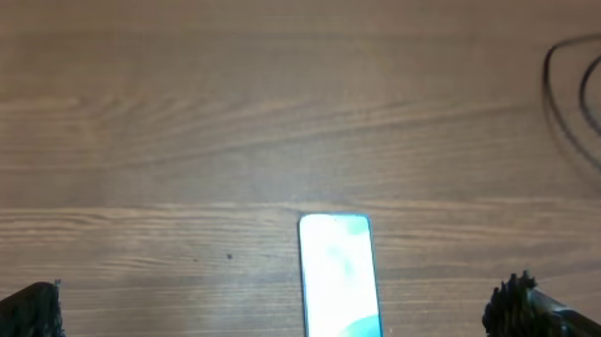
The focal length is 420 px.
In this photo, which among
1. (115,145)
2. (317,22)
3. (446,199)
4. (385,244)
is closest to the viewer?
(115,145)

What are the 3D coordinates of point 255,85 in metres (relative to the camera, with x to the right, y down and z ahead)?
(-0.053, -0.096, 0.481)

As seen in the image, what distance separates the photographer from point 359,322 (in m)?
0.424

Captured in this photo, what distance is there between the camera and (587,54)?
59.2 centimetres

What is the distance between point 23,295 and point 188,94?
1.317 feet

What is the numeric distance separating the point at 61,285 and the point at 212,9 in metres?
0.348

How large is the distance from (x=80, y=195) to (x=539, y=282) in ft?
1.628

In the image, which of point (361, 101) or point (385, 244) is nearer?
point (385, 244)

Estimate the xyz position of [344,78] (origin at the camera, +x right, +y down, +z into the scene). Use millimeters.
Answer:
(52, -109, 507)

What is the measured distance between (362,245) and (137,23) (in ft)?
1.176

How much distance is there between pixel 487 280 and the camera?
470 mm

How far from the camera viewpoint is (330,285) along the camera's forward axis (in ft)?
1.407

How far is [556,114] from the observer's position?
0.553 metres

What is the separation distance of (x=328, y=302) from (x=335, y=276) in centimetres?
2.6

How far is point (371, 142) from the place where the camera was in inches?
19.27

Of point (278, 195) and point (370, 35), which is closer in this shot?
point (278, 195)

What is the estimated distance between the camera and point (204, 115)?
0.458 metres

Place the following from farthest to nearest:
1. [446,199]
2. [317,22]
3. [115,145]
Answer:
[317,22] > [446,199] > [115,145]

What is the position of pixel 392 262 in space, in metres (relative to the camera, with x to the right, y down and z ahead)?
(0.095, 0.099, 0.454)

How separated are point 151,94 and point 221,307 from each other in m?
0.239

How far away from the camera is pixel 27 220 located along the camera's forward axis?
1.276ft

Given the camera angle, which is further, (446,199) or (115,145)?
(446,199)

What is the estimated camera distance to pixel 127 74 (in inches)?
17.84
